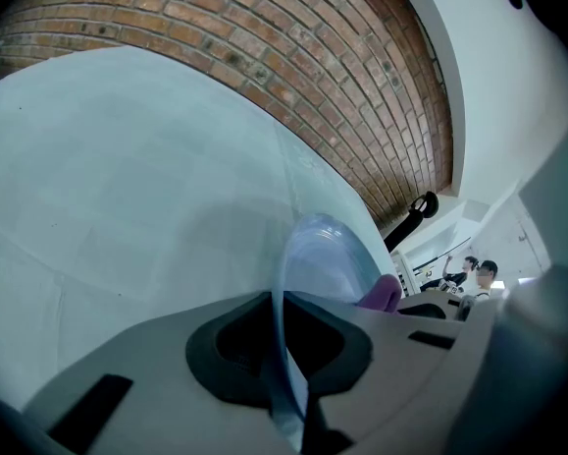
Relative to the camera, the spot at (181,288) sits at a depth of 8.1 cm.
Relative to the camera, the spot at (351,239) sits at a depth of 20.9 cm.
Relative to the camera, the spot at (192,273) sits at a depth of 9.0 cm.
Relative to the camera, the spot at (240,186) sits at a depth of 16.3 cm.
